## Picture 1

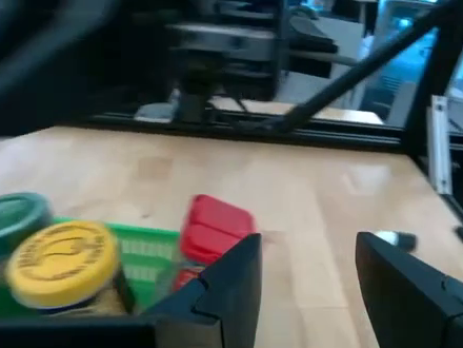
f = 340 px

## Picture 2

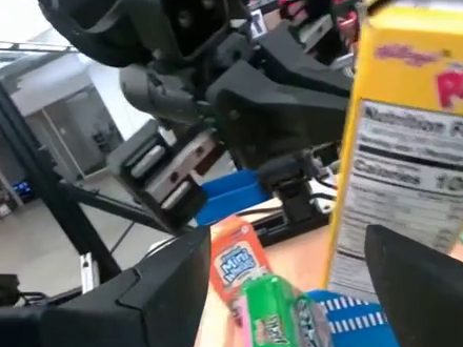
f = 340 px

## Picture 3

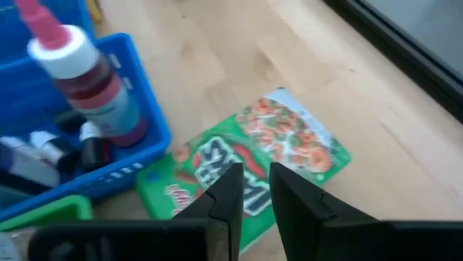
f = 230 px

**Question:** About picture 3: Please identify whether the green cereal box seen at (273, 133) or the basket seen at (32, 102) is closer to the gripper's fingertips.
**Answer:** The green cereal box.

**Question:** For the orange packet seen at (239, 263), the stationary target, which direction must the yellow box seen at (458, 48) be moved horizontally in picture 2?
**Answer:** Left.

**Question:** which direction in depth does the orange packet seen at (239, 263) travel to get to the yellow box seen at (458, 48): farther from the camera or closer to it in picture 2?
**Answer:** Closer.

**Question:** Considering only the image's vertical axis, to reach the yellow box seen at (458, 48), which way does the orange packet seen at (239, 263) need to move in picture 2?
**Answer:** Up.

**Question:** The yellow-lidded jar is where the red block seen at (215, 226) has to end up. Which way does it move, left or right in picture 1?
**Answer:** Left.

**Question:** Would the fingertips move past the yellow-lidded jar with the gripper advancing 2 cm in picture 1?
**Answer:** No.

